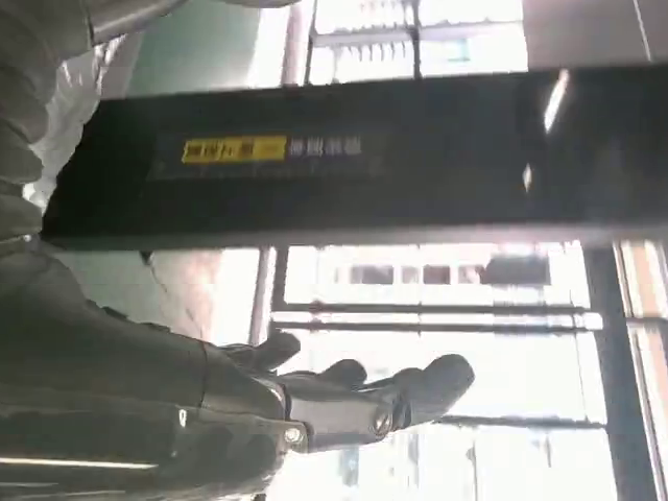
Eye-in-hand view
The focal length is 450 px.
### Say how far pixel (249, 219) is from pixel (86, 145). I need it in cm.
~18.9 cm

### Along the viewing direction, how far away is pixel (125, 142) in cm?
~43.0 cm

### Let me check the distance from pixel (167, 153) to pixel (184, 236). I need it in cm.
~8.4 cm

